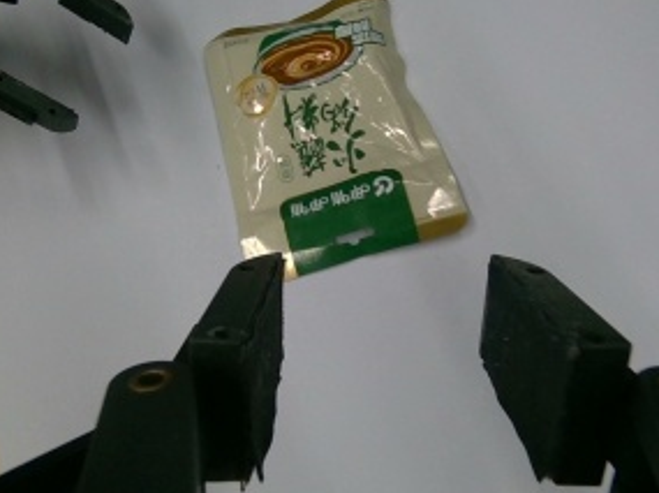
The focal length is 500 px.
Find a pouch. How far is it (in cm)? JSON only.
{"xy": [331, 151], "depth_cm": 30.6}
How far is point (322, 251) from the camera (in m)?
0.29
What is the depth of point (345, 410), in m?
0.27
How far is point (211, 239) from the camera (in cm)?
30.1
